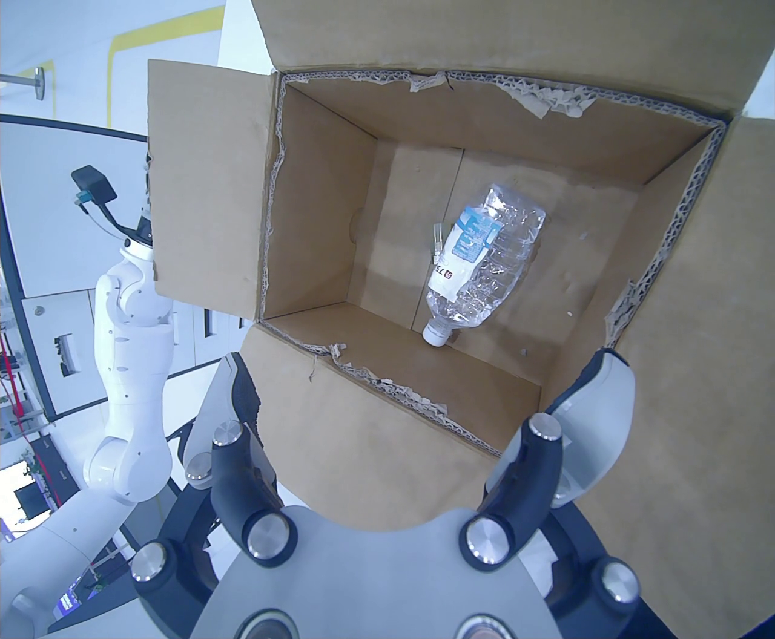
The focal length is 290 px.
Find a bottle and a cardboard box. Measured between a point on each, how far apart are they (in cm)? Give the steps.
Bottle: pixel (488, 247), depth ≈ 28.5 cm
Cardboard box: pixel (300, 192), depth ≈ 29.9 cm
Difference across the image ≈ 20.2 cm
Depth difference = 29.9 - 28.5 = 1.4 cm
Distance = sqrt(difference across the image^2 + depth difference^2) = sqrt(20.2^2 + 1.4^2) = 20.2 cm
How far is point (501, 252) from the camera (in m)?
0.289
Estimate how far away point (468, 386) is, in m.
0.289
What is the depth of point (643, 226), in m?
0.191
